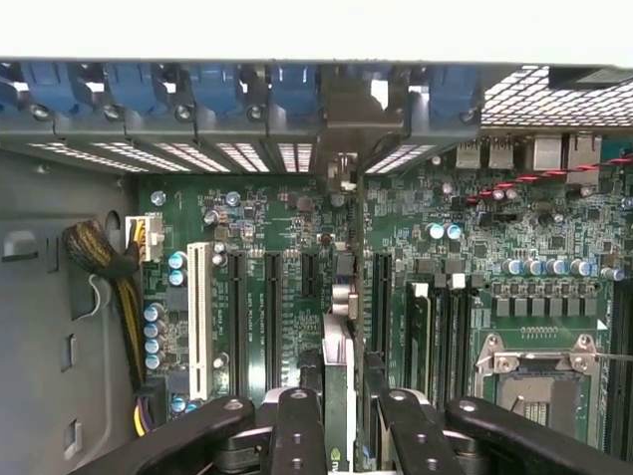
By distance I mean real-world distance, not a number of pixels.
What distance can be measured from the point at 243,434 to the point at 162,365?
0.149 metres

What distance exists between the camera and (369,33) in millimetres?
71

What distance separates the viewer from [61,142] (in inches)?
4.82

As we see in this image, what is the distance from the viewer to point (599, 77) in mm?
87

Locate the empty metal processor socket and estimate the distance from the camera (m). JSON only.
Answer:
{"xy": [540, 372], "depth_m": 0.229}

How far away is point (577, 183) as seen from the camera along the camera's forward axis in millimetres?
201

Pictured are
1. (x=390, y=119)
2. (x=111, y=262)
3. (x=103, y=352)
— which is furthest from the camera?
(x=103, y=352)

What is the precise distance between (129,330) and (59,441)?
2.48 inches

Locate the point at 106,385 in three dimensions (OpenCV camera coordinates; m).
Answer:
(-0.106, 0.075, 0.195)

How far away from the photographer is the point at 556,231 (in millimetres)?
227

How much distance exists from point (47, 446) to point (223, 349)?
0.091 meters

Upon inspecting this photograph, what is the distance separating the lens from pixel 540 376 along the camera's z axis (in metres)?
0.229

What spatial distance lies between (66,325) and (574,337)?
0.881 ft

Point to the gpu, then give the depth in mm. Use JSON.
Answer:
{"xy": [341, 368], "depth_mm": 131}

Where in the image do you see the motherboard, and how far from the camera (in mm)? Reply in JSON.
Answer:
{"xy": [287, 212], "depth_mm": 222}

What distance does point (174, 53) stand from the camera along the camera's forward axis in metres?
0.070

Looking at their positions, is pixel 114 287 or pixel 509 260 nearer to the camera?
pixel 114 287

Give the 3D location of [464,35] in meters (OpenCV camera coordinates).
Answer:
(0.027, -0.037, 0.072)

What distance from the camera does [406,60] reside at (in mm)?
72

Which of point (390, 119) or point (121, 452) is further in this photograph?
point (390, 119)
